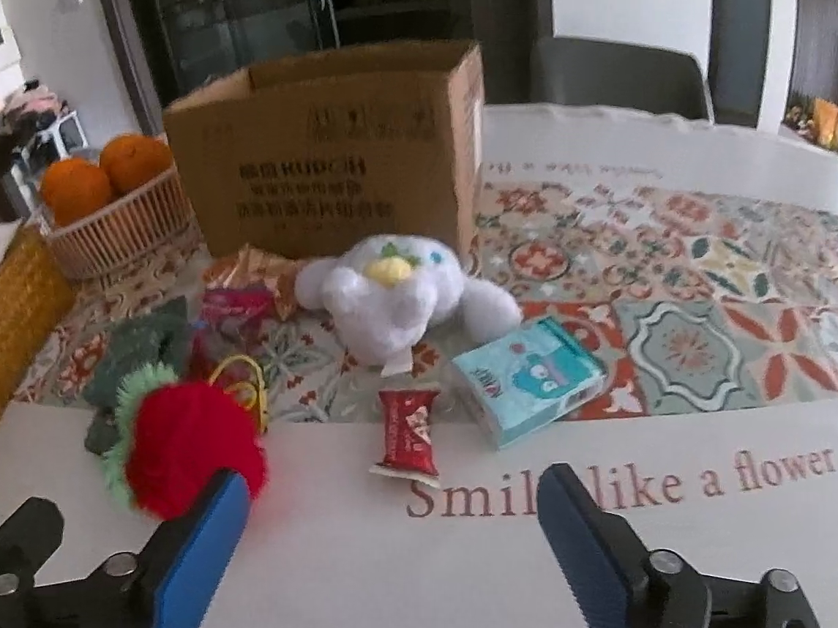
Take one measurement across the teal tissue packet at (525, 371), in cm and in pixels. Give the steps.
Actual size ≈ 5.4 cm
Edges: (507, 334), (551, 423)
Apparent size = √((551 − 507)² + (423 − 334)²) = 99 px
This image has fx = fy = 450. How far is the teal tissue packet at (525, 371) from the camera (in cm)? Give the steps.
Distance = focal length × actual size ÷ apparent size = 450 × 5.4 ÷ 99 = 24.5 cm
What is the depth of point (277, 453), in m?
0.245
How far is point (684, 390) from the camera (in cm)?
23.3
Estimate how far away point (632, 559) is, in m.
0.071
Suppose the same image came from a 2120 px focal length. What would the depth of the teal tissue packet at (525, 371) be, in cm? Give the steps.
Distance = focal length × actual size ÷ apparent size = 2120 × 5.4 ÷ 99 = 115.6 cm
